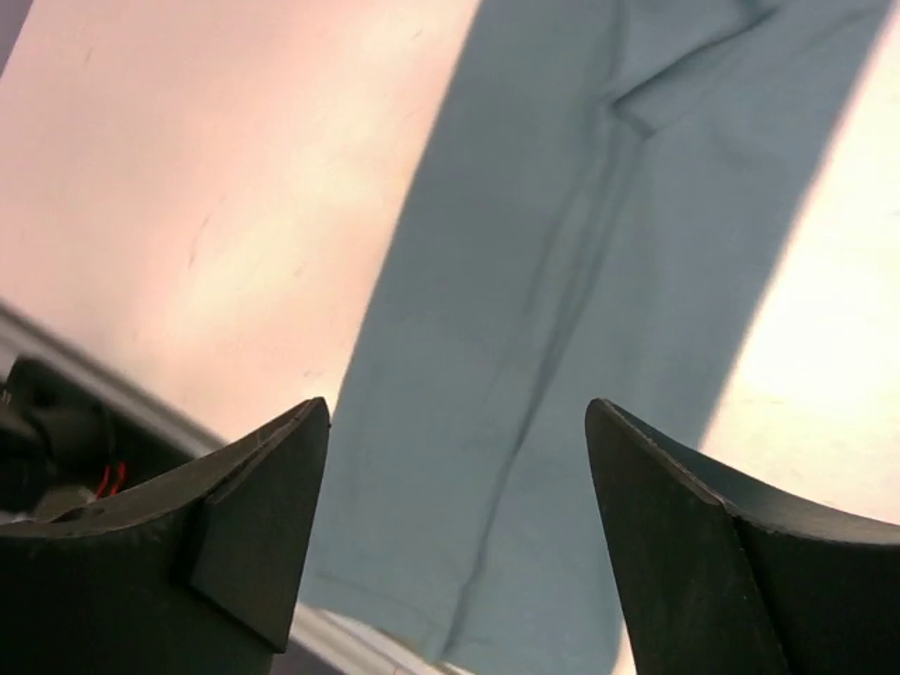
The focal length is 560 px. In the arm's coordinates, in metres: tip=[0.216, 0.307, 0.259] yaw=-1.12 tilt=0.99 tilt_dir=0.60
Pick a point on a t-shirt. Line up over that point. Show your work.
T-shirt: at (591, 310)
Going straight down, the gripper lands at: (535, 406)
Offset right in the image ≈ 0.038 m
Offset up in the image ≈ 0.065 m
Image right, in the arm's axes = (cos(yaw), sin(yaw)) = (cos(-1.12), sin(-1.12)) = (0.436, -0.900)
Image up, in the arm's axes = (-sin(yaw), cos(yaw)) = (0.900, 0.436)
Move = offset right × image right + offset up × image up = 0.038 × (0.436, -0.900) + 0.065 × (0.900, 0.436) = (0.075, -0.006) m
Target = tip + move = (0.216, 0.307) + (0.075, -0.006) = (0.291, 0.301) m
Length of the move = √(0.075² + (-0.006)²) = 0.075 m
Lined up before moving (within 0.02 m)? 0.075 ≥ 0.02, so no
